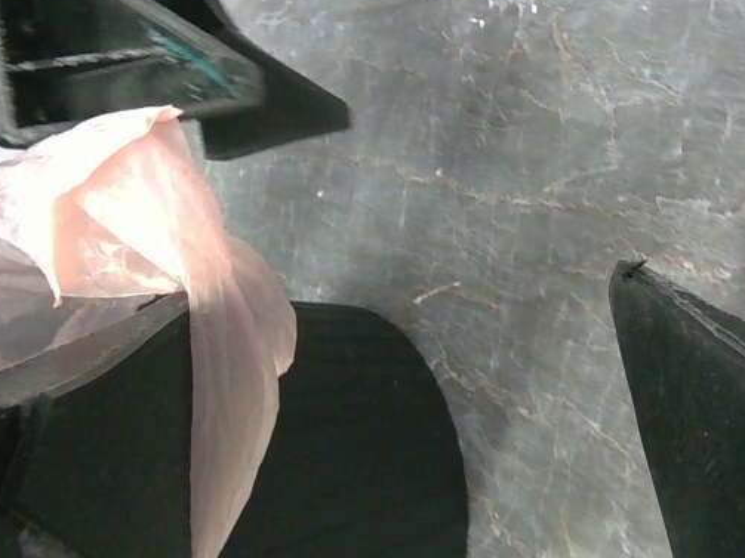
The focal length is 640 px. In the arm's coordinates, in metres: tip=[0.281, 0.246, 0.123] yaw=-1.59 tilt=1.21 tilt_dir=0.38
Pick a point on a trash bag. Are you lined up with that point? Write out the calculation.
Trash bag: pixel (97, 206)
Where the gripper would land if it went straight down: (662, 286)
Error right in the picture ≈ -0.023 m
Error up in the picture ≈ 0.013 m
Picture right, in the arm's axes = (cos(yaw), sin(yaw)) = (cos(-1.59), sin(-1.59)) = (-0.019, -1.000)
Picture up, in the arm's axes = (-sin(yaw), cos(yaw)) = (1.000, -0.019)
Move = error right × picture right + error up × picture up = -0.023 × (-0.019, -1.000) + 0.013 × (1.000, -0.019) = (0.013, 0.023) m
New position = tip + move = (0.281, 0.246) + (0.013, 0.023) = (0.294, 0.269) m
Distance to move = √(0.013² + 0.023²) = 0.026 m
Lined up (within 0.02 m)? 0.026 ≥ 0.02, so no
